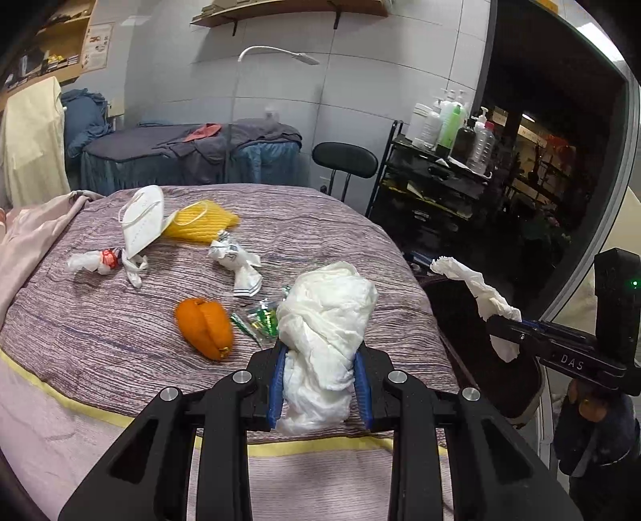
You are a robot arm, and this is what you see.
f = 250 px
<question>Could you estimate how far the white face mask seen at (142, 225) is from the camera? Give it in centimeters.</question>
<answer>25.1 cm</answer>
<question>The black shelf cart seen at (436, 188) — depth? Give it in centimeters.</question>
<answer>67.2 cm</answer>
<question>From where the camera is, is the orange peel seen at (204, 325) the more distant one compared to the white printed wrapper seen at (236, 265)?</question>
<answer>No</answer>
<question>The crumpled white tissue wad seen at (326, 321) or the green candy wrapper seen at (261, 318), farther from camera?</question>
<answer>The green candy wrapper</answer>
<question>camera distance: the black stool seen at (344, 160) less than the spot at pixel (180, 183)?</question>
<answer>No</answer>
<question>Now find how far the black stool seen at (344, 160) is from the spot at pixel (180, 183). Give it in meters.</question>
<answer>0.678 m</answer>
